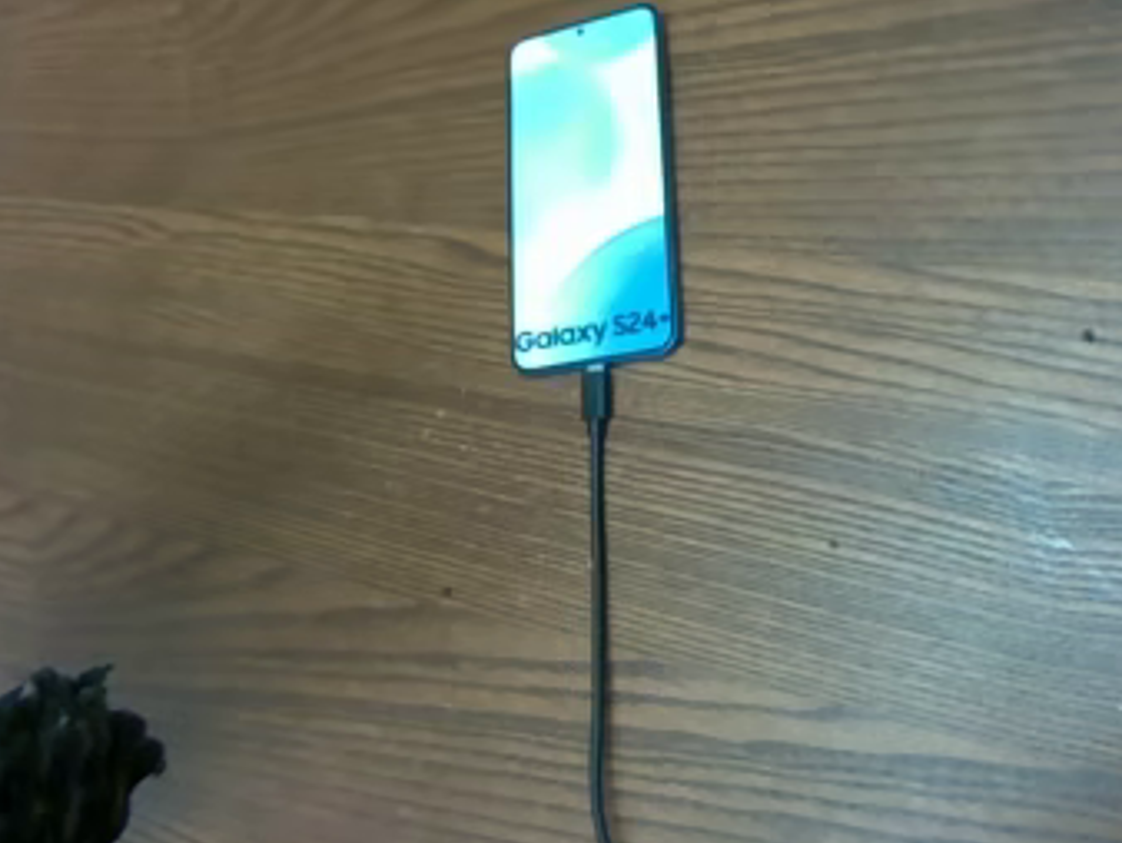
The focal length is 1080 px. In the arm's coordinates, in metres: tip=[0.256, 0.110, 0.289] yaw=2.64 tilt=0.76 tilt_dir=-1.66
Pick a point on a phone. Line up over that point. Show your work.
Phone: at (592, 227)
Where the gripper would land: (975, 654)
Offset right in the picture ~ -0.144 m
Offset up in the picture ~ 0.172 m
Picture right, in the arm's axes = (cos(yaw), sin(yaw)) = (cos(2.64), sin(2.64)) = (-0.877, 0.481)
Picture up, in the arm's axes = (-sin(yaw), cos(yaw)) = (-0.481, -0.877)
Move = offset right * picture right + offset up * picture up = -0.144 * (-0.877, 0.481) + 0.172 * (-0.481, -0.877) = (0.044, -0.220) m
Goal = tip + move = (0.256, 0.110) + (0.044, -0.220) = (0.300, -0.110) m
Length of the move = sqrt(0.044**2 + (-0.220)**2) = 0.224 m
Already lined up (within 0.02 m)? 0.224 >= 0.02, so no
